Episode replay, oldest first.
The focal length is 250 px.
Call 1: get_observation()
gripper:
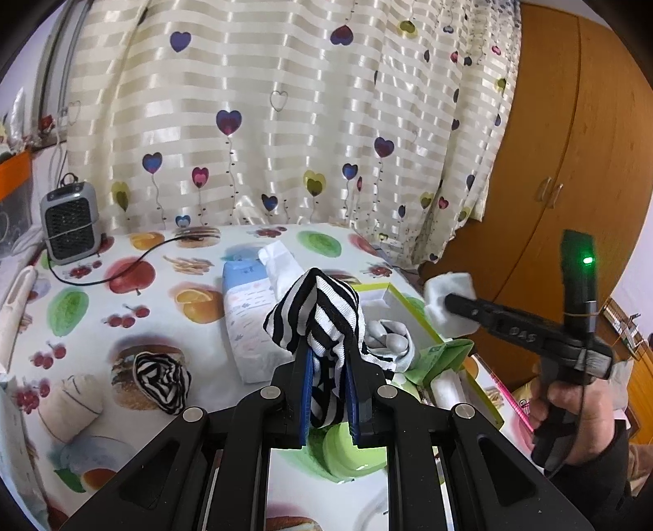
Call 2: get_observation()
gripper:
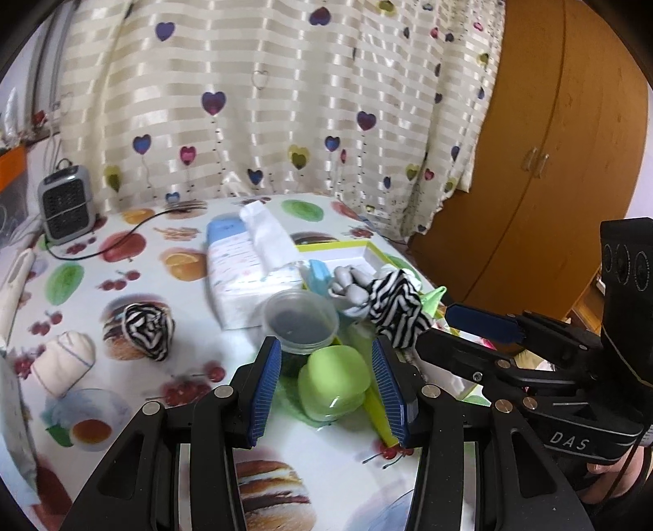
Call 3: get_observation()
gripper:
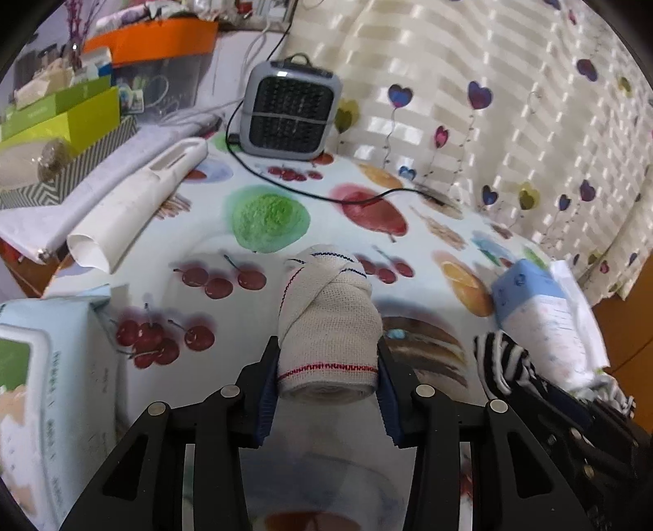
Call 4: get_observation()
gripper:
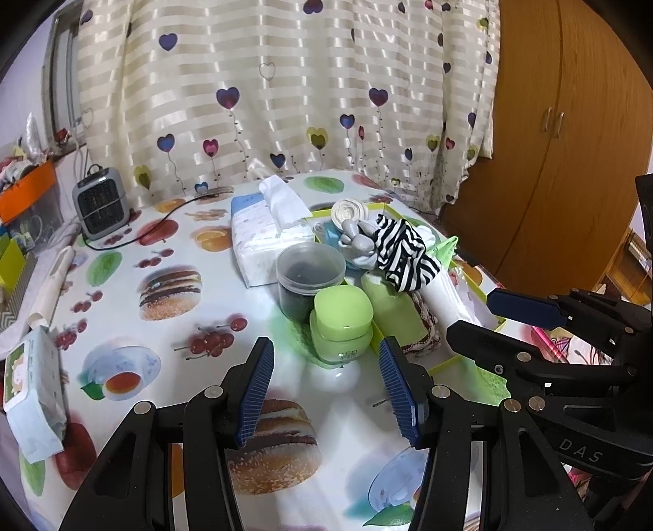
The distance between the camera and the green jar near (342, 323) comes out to 19.4 cm.
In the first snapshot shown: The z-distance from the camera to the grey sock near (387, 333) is 23.1 cm.
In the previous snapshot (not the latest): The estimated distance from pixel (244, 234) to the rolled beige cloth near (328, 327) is 13.9 cm.
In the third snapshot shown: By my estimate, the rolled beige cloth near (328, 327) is 9.6 cm from the camera.
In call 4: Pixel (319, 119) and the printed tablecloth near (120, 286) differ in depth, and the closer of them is the printed tablecloth near (120, 286).
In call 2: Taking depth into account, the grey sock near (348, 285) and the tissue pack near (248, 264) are 10.1 cm apart.
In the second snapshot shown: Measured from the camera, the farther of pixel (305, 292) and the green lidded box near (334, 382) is pixel (305, 292).
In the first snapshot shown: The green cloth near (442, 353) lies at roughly 25.3 cm from the camera.
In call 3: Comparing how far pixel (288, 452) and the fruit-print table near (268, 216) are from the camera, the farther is the fruit-print table near (268, 216).
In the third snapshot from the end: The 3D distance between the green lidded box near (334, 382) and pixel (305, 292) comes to 9.7 cm.
